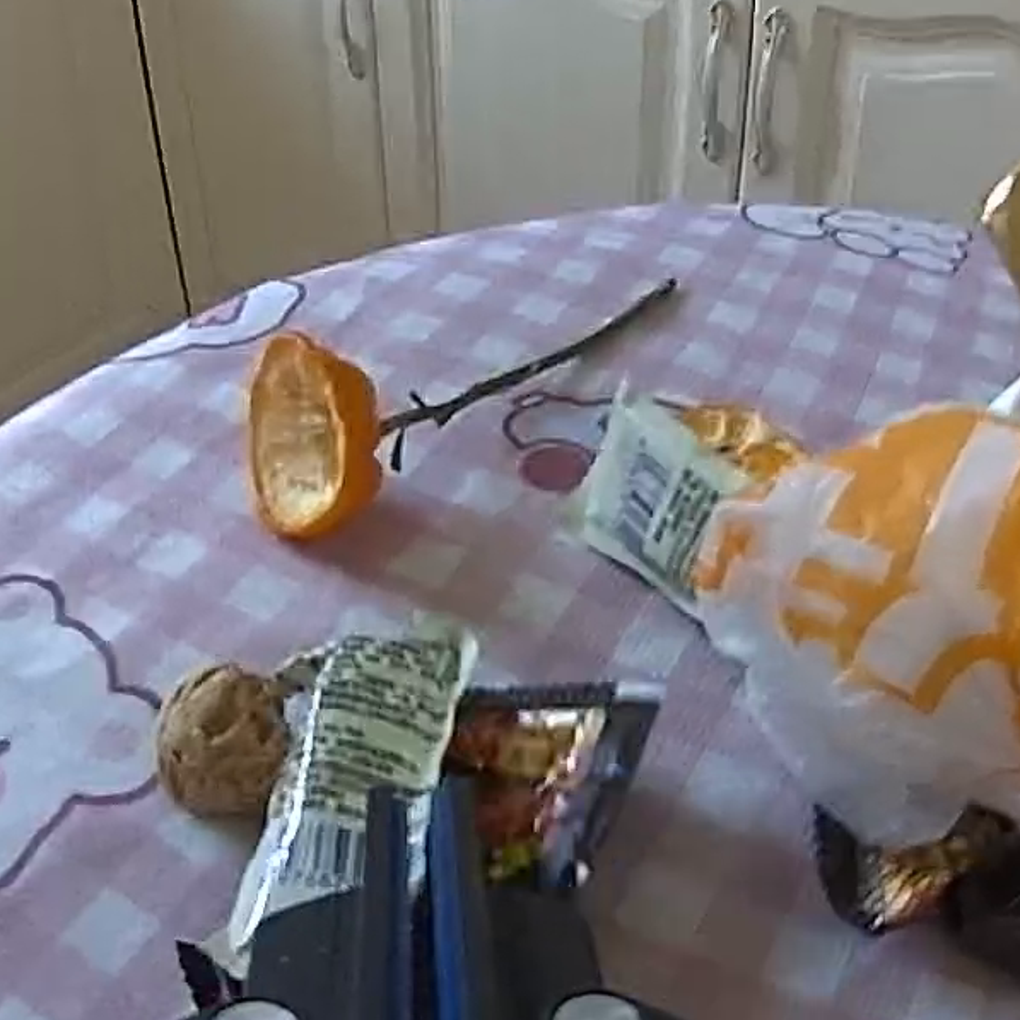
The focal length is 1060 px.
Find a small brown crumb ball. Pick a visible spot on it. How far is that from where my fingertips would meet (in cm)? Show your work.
Where the fingertips would meet: at (411, 845), depth: about 12.9 cm
Small brown crumb ball: at (217, 733), depth: about 16.5 cm
Ahead = object depth - fingertip depth = 16.5 - 12.9 = 3.6 cm
Right of the fingertips: about -3.1 cm
Down from the fingertips: about -0.8 cm
Total distance = sqrt(ahead^2 + right^2 + down^2) = sqrt(3.6^2 + (-3.1)^2 + (-0.8)^2) = 4.8 cm
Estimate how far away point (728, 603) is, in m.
0.146
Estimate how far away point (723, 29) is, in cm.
72.3
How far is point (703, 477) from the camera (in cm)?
18.5
